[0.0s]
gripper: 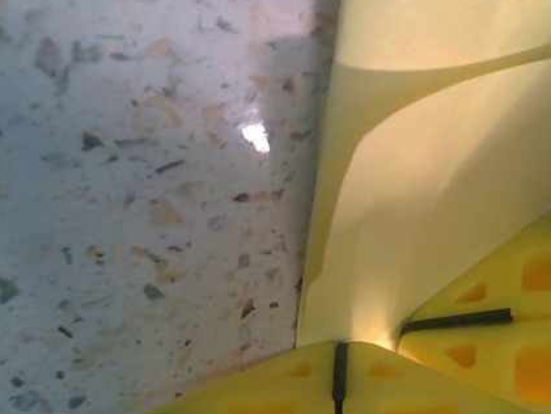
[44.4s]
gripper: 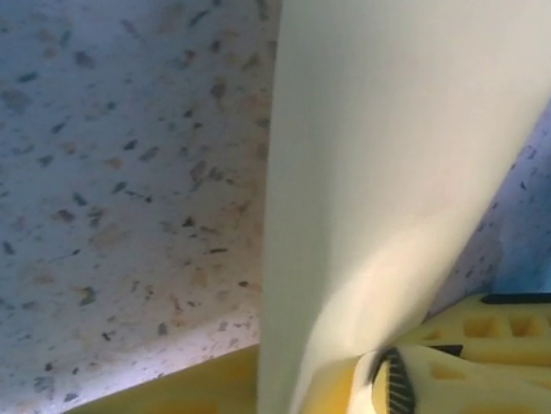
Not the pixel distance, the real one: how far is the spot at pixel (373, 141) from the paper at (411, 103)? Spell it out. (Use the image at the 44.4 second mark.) One centimetre.
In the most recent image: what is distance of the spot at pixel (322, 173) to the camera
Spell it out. Nine centimetres.
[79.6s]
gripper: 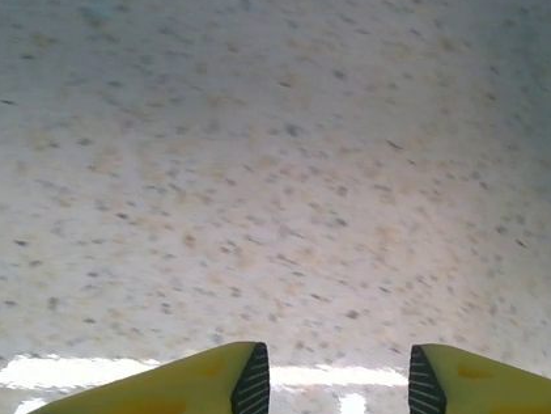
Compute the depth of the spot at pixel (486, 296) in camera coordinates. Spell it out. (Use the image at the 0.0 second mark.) Nine centimetres.
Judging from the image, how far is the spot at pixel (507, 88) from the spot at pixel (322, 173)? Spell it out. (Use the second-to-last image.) Six centimetres.
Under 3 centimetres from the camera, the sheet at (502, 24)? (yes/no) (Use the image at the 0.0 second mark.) No.
